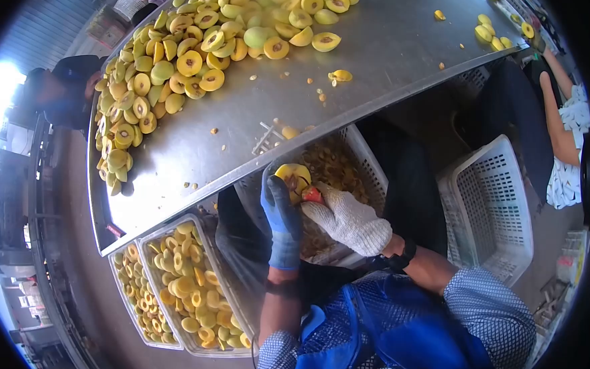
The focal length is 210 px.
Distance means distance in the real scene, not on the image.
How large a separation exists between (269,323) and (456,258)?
0.699 metres

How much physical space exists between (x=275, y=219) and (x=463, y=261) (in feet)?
2.237

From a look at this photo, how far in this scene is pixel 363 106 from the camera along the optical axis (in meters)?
0.336

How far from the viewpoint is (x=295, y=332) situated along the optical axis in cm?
30.0

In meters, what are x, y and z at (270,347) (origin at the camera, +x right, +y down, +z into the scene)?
(-0.037, 0.277, 0.264)

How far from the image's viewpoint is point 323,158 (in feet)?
2.433

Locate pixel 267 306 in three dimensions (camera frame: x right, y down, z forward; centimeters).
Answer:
(-4.5, 21.6, 31.3)

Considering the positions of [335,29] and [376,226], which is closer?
[376,226]

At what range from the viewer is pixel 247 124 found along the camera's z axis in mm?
428

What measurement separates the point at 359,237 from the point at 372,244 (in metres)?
0.023

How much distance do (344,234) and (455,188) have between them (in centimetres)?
40.3

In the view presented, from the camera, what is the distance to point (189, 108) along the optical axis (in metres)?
0.474

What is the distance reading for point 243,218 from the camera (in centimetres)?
48.1

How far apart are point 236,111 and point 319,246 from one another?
1.822ft

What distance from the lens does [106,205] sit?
0.522 metres

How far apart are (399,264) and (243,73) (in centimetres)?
54.0

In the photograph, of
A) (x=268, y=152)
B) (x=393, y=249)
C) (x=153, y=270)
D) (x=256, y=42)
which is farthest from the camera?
(x=153, y=270)

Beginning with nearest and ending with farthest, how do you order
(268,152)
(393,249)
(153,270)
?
(393,249)
(268,152)
(153,270)

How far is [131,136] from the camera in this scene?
442 mm

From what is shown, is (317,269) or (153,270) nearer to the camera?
(317,269)

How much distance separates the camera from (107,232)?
50.8 centimetres

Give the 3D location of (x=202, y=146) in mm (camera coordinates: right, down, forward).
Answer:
(-217, -90, 445)
